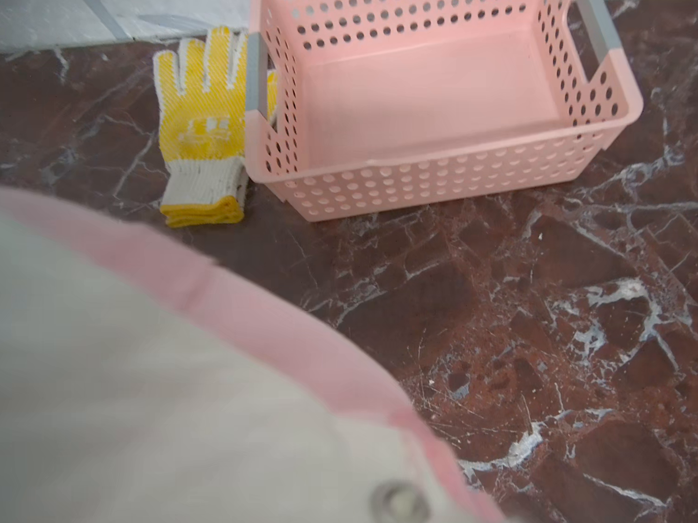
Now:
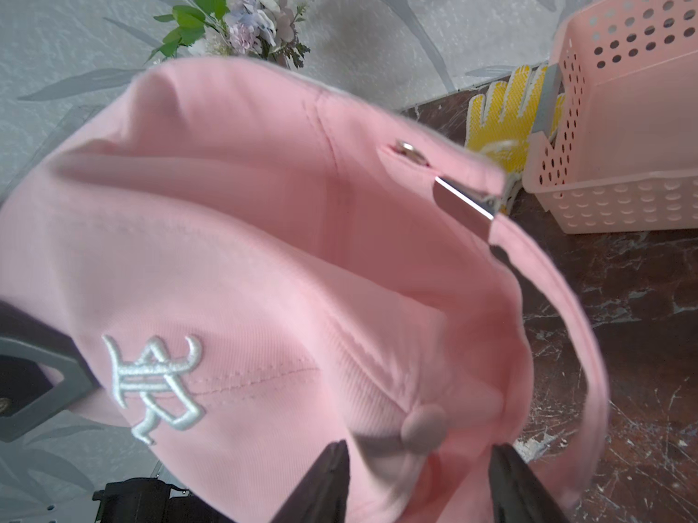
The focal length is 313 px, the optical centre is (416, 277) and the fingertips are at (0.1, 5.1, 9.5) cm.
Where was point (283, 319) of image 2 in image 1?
out of view
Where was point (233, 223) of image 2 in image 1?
out of view
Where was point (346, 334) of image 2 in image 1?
out of view
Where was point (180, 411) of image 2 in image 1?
out of view
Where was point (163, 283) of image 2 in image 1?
out of view
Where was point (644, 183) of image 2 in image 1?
[365, 170]
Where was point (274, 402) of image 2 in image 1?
out of view
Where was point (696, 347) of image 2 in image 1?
[426, 303]
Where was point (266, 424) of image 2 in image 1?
out of view
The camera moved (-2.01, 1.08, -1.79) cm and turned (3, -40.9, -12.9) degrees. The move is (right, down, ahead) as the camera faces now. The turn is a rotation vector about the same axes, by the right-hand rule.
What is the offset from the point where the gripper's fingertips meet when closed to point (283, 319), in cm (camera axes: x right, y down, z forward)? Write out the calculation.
Same point in image 1: out of view, so can't triangulate
Depth by eye ≈ 11.5 cm
Right of the camera = (x − centre x) × depth ÷ focal length = (283 − 416) × 11.5 ÷ 313 = -4.9 cm
Down from the camera = (y − centre y) × depth ÷ focal length = (319 − 277) × 11.5 ÷ 313 = 1.5 cm
Offset = (right, down, depth) − fingertips = (-4.9, 1.5, 11.5) − (0.1, 5.1, 9.5) = (-5.0, -3.6, 2.0) cm
Would the fingertips close on that exact spot? no
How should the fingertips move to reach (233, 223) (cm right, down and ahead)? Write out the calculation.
Same point in image 1: out of view, so can't triangulate
Depth by eye ≈ 10.5 cm
Right of the camera = (x − centre x) × depth ÷ focal length = (233 − 416) × 10.5 ÷ 313 = -6.1 cm
Down from the camera = (y − centre y) × depth ÷ focal length = (223 − 277) × 10.5 ÷ 313 = -1.8 cm
Offset = (right, down, depth) − fingertips = (-6.1, -1.8, 10.5) − (0.1, 5.1, 9.5) = (-6.2, -6.9, 1.0) cm
Would the fingertips close on that exact spot? no
